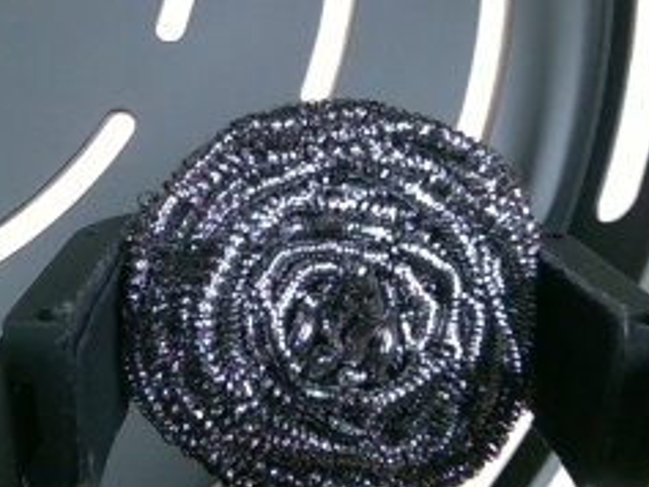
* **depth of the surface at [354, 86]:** 0.152 m
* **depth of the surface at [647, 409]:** 0.075 m
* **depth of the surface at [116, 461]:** 0.139 m
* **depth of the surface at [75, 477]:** 0.068 m
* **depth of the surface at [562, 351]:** 0.084 m
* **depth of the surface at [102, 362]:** 0.076 m
